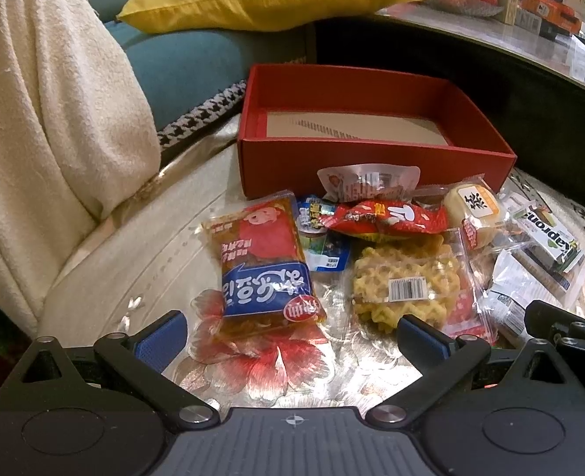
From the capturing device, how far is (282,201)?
29.1 centimetres

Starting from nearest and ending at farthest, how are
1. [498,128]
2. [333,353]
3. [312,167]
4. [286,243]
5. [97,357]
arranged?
1. [97,357]
2. [333,353]
3. [286,243]
4. [312,167]
5. [498,128]

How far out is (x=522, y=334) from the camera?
19.6cm

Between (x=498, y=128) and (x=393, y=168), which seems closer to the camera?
(x=393, y=168)

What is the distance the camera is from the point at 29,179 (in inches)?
8.64

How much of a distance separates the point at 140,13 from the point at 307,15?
208 millimetres

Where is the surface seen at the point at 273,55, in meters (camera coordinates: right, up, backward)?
(-0.028, 0.263, -0.421)

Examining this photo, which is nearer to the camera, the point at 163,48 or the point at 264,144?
the point at 264,144

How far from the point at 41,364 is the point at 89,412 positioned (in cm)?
3.6

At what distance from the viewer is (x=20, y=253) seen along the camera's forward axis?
23.4 cm

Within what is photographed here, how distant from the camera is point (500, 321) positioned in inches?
8.08

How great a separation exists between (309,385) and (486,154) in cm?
27.0

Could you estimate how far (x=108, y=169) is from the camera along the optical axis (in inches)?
10.71

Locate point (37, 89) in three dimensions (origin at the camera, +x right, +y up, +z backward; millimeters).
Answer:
(-214, 125, -191)

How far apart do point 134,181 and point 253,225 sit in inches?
5.88

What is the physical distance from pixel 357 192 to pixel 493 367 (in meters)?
0.222

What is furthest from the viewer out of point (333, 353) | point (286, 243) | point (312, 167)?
point (312, 167)

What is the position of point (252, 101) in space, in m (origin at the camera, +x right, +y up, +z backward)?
(-0.045, 0.157, -0.351)

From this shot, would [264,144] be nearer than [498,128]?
Yes

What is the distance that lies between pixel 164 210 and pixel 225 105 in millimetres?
147

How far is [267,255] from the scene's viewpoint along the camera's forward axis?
247 millimetres

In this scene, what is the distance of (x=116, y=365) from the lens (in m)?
0.076

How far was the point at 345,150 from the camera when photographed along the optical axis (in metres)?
0.277
